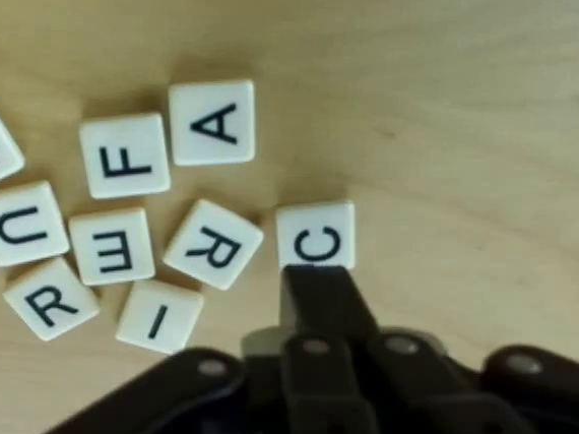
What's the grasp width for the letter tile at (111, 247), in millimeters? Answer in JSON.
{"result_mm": 19}

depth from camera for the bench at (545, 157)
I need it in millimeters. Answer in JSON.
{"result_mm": 177}

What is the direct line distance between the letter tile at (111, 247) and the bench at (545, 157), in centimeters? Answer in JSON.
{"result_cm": 10.6}

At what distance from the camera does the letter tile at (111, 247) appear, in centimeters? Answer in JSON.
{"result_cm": 17.9}

